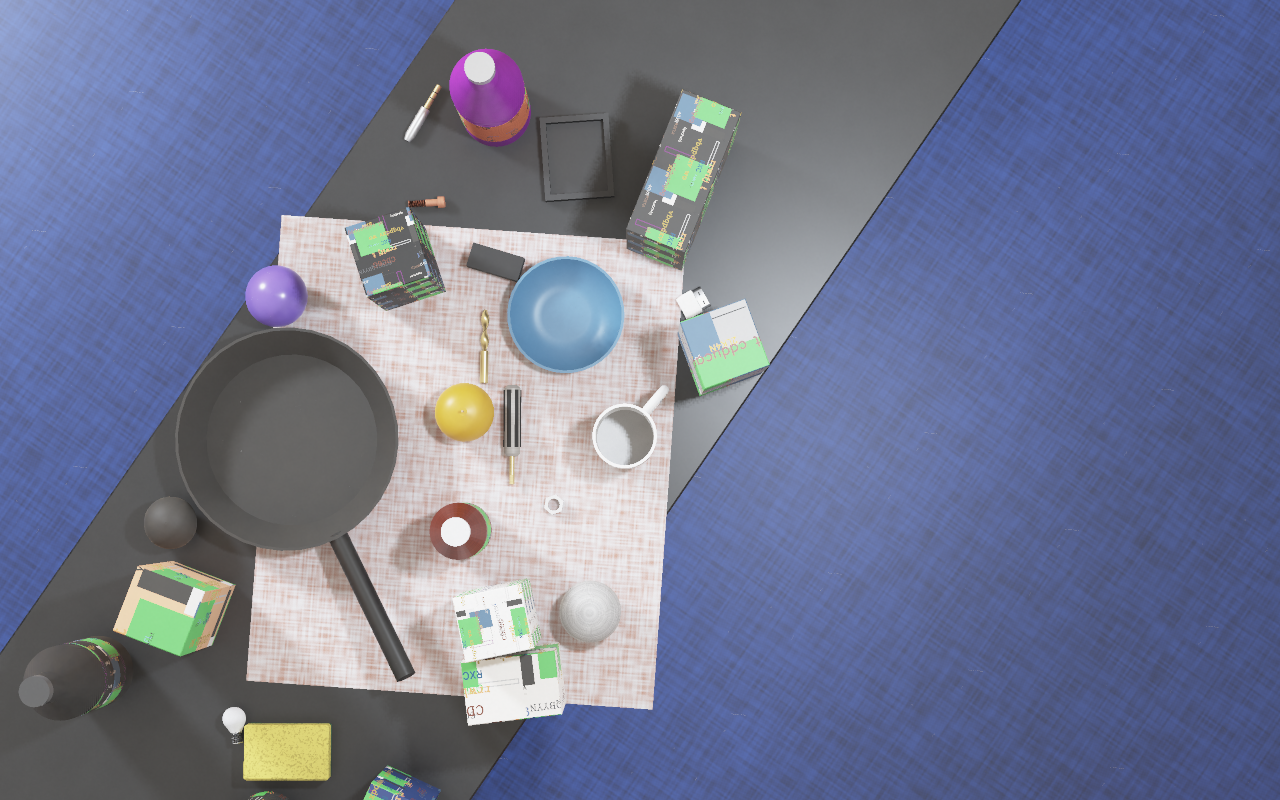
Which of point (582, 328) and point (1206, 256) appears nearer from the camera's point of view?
point (582, 328)

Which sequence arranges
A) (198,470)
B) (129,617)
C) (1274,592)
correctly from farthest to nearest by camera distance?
(1274,592), (198,470), (129,617)

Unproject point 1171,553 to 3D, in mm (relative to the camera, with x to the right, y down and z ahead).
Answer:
(710, 205, 3466)

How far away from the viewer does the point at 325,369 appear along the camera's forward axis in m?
2.829

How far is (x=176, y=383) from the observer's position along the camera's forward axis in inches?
136.74

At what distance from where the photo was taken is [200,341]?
136.82 inches

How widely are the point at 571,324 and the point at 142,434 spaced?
880 millimetres

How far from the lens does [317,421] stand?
282.7cm

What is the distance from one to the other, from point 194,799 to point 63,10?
120.8cm

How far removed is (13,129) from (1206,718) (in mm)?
1780

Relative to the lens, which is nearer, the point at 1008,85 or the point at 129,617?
the point at 129,617

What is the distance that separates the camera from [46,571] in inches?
136.37

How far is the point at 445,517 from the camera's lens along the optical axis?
271.2 centimetres

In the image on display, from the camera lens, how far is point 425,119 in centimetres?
283.8

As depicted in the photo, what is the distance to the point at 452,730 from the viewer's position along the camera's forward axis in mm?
2819

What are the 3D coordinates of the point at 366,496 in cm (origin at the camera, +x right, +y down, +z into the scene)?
(-29.6, 10.4, 280.5)

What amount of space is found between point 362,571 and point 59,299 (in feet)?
2.980
